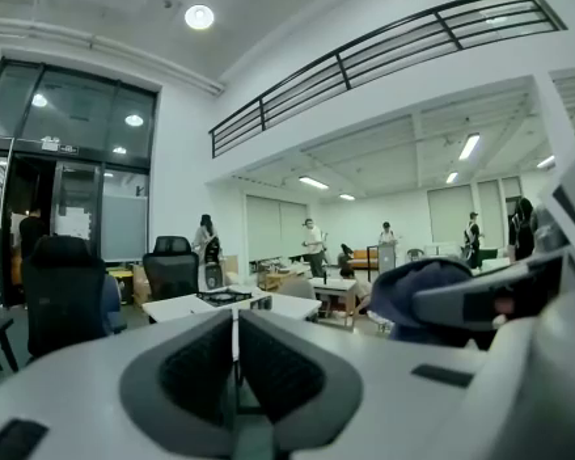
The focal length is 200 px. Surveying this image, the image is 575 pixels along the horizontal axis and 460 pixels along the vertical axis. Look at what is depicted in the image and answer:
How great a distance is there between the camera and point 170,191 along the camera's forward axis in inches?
128.03

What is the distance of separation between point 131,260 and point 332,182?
5179 millimetres

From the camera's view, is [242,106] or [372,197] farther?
[372,197]

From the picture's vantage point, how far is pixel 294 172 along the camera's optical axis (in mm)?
4492

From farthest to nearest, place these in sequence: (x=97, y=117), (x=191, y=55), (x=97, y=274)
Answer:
(x=191, y=55) > (x=97, y=117) > (x=97, y=274)

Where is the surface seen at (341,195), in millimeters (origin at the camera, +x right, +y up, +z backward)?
(1801, 1105, -6634)

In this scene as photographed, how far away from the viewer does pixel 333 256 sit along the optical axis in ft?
24.16

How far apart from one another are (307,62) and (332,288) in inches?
135.23

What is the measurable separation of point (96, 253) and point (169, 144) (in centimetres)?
249.9

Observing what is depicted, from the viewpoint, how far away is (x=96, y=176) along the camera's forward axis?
2269 millimetres

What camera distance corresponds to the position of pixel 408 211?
6.24m

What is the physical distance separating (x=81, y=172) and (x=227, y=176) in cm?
272.2

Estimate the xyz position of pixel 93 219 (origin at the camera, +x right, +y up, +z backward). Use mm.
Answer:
(-3150, 117, -2263)

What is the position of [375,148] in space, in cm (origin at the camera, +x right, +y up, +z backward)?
(163.4, 141.7, -342.0)

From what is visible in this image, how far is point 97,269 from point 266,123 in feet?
10.70

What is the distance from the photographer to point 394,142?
3.17 m

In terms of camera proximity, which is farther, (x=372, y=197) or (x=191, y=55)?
(x=372, y=197)

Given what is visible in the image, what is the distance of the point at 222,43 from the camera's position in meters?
2.92

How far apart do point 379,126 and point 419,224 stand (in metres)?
4.56

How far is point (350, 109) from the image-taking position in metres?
2.18

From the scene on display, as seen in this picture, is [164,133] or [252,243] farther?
[252,243]

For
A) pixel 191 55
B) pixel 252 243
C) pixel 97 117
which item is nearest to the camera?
pixel 97 117

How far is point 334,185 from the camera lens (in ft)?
18.84
